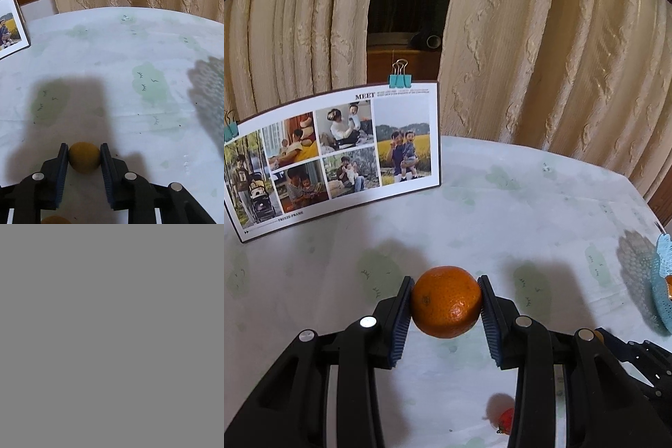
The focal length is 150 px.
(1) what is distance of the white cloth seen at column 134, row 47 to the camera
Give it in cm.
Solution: 22.7
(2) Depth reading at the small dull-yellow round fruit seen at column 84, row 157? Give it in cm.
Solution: 10.9
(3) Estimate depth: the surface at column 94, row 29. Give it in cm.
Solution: 27.7
